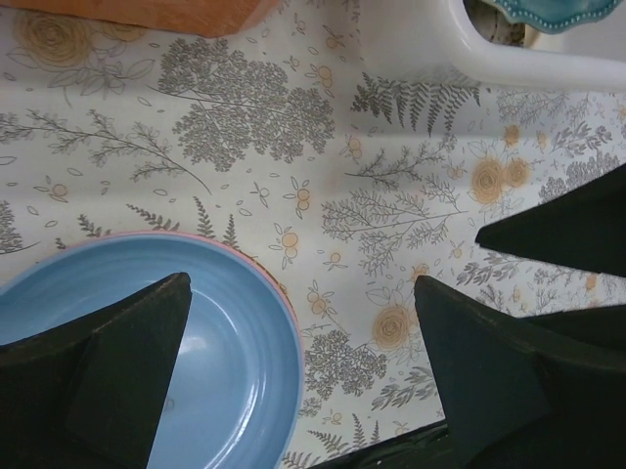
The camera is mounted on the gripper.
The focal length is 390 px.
How far left/right must the TCP travel to sit in line with the light blue plate @ column 236, row 388, in metres? Roughly is fine. Answer in a sentence.
Relative to the jaws, the side-to-side position of the light blue plate @ column 236, row 388 is 0.05 meters left.

In this picture, how far from the camera is the light blue plate @ column 236, row 388, in metres? Roughly is fine. Answer in a sentence.
By my estimate, the light blue plate @ column 236, row 388 is 0.26 meters from the camera.

